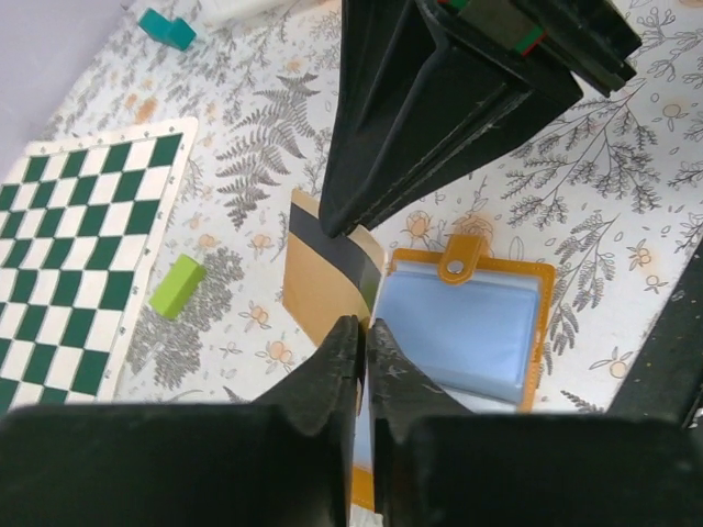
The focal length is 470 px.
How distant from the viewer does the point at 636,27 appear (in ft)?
0.996

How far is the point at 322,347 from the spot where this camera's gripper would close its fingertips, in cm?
3.5

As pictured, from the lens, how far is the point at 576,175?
0.937ft

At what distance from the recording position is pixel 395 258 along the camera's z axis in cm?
31.5

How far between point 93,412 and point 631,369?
10.40 inches

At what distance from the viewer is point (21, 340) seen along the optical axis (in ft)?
1.552

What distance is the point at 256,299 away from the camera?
361 mm

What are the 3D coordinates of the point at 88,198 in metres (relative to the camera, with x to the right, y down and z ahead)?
(-0.280, -0.070, 0.512)

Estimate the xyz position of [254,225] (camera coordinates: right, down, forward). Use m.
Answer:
(-0.079, -0.031, 0.390)

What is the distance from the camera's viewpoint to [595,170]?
281 millimetres

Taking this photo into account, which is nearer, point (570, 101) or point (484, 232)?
point (570, 101)

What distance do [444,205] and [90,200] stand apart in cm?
39.0

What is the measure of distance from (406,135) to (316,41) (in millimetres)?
366

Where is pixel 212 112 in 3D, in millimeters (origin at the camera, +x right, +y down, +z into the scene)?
(-137, -149, 471)

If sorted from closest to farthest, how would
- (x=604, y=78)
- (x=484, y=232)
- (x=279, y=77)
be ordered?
(x=604, y=78) → (x=484, y=232) → (x=279, y=77)

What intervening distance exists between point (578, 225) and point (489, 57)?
0.654 feet

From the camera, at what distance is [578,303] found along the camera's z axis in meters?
0.259

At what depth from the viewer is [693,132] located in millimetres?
264

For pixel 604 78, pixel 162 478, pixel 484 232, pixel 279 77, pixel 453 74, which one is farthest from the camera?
pixel 279 77

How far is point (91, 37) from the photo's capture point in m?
0.623

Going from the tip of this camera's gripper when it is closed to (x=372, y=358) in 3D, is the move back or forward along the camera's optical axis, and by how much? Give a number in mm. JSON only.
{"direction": "back", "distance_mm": 40}

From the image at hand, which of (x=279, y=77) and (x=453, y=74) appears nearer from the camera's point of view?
(x=453, y=74)

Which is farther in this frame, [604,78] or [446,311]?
[446,311]

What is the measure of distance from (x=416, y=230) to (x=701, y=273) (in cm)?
16.4

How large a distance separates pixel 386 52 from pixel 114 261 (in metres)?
0.405

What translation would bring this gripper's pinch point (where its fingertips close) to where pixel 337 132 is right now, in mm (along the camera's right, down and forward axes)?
(-8, -62, 3)

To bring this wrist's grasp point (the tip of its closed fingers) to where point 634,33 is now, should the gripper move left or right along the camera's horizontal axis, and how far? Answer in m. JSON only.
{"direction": "right", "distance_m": 0.073}
